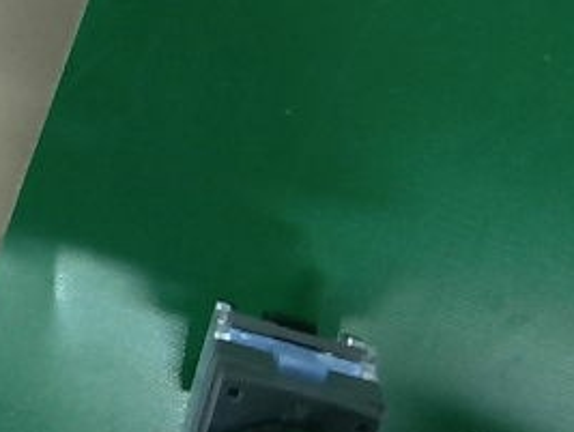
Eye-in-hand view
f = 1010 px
[INFO] the point at x=91, y=237 z distance from camera: 20.4 cm
[INFO] the point at x=179, y=396 observed depth: 21.0 cm
[INFO] depth at the point at x=173, y=422: 21.2 cm
[INFO] distance camera to the point at x=241, y=162: 20.4 cm
[INFO] the point at x=555, y=134 depth (from camera): 20.6 cm
[INFO] straight-line distance the point at x=173, y=422 to the point at x=50, y=366: 2.8 cm
[INFO] the point at x=50, y=366 z-depth: 20.8 cm
[INFO] the point at x=179, y=396 → the point at x=241, y=162 length: 5.1 cm
